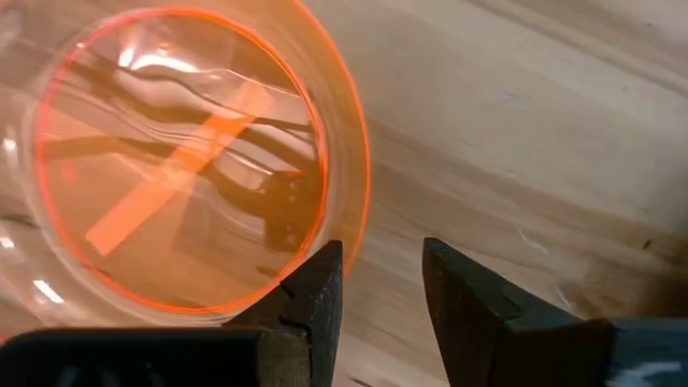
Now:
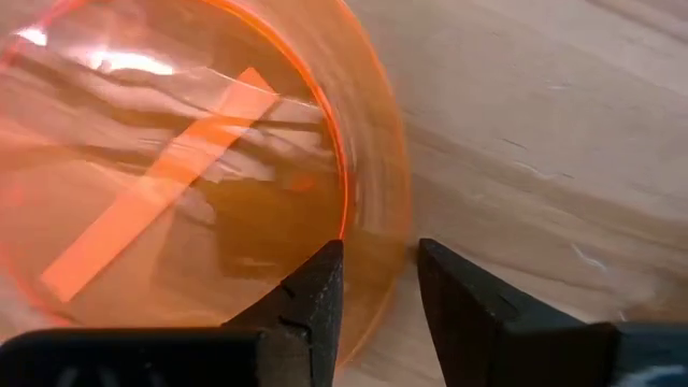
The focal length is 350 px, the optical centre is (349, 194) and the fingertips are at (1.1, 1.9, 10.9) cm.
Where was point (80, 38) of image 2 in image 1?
[123, 50]
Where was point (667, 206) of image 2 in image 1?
[597, 202]
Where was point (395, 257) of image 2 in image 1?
[358, 228]
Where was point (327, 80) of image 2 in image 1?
[312, 87]
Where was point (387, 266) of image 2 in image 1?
[353, 236]
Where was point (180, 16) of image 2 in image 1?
[202, 36]
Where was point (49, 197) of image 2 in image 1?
[92, 178]
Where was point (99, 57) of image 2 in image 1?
[138, 66]
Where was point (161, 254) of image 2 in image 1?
[178, 225]
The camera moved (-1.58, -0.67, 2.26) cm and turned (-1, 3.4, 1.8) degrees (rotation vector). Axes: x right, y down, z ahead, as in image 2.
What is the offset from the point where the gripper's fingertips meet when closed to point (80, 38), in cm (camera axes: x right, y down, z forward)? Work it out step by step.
Same point in image 1: (123, 50)
Lens distortion: small
Corrected for the turn = (123, 50) rotated by (1, -3.4, -1.8) degrees = (86, 44)
Parallax in x = 86 − 80 = 6 px, too small to triangulate
Estimated depth ≈ 10.8 cm
Right of the camera = (x − centre x) × depth ÷ focal length = (80 − 349) × 10.8 ÷ 350 = -8.3 cm
Down from the camera = (y − centre y) × depth ÷ focal length = (38 − 194) × 10.8 ÷ 350 = -4.8 cm
From the fingertips = (right, down, depth) − fingertips = (-8.3, -4.8, 10.8) − (1.1, 1.9, 10.9) = (-9.4, -6.7, -0.1) cm
Would the fingertips close on that exact spot? no
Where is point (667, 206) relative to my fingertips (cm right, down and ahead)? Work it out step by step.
Same point in image 1: (597, 202)
Lens distortion: small
Corrected for the turn = (597, 202) rotated by (1, -3.4, -1.8) degrees = (567, 189)
Parallax in x = 567 − 667 = -100 px
Pixels from centre = 567 − 349 = 218 px
Depth = (focal length × move right − pixels from centre × move ahead) ÷ parallax = (350 × (-1.58) − 218 × 2.26) ÷ (-100) = (-553 − 492.68) ÷ (-100) = -1045.68 ÷ (-100) = 10.5 cm
Right of the camera = (x − centre x) × depth ÷ focal length = (667 − 349) × 10.5 ÷ 350 = 9.5 cm
Down from the camera = (y − centre y) × depth ÷ focal length = (206 − 194) × 10.5 ÷ 350 = 0.4 cm
From the fingertips = (right, down, depth) − fingertips = (9.5, 0.4, 10.5) − (1.1, 1.9, 10.9) = (8.4, -1.5, -0.4) cm
Would the fingertips close on that exact spot? no
